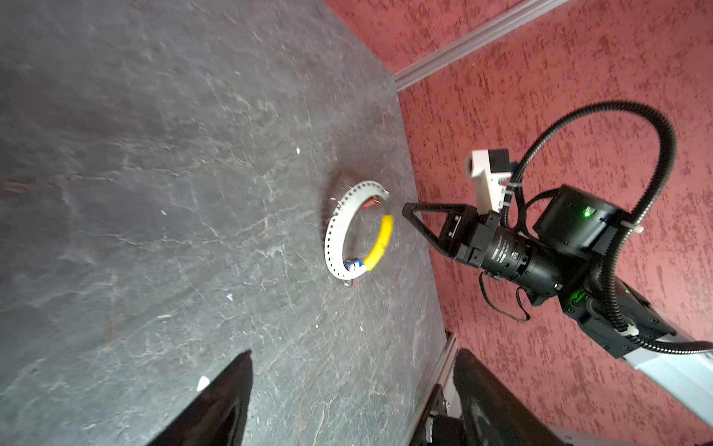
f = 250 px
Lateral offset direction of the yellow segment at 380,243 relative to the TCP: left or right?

right

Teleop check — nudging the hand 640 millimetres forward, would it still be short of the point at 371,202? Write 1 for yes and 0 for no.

0

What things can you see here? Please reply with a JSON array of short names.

["grey marbled tabletop", "curved white and yellow object", "black robot arm with gripper", "black ribbed cable", "reddish wall", "dark gripper fingers at the bottom edge"]

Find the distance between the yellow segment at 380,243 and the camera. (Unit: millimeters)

368 millimetres

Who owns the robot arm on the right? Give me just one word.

Unknown

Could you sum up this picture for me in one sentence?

A black robot arm with a gripper reaches over a grey, marbled tabletop where a curved white and yellow object lies, with a reddish wall behind.

